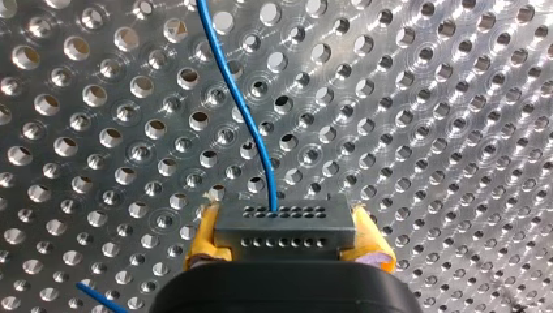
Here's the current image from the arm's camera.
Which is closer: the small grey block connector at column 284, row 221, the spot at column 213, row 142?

The small grey block connector at column 284, row 221

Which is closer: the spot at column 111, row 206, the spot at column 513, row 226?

The spot at column 111, row 206

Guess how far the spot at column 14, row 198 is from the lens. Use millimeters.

184 mm

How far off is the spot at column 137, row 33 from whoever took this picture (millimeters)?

160 mm

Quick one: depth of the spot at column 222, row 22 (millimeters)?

164 mm

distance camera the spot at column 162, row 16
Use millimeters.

159 mm

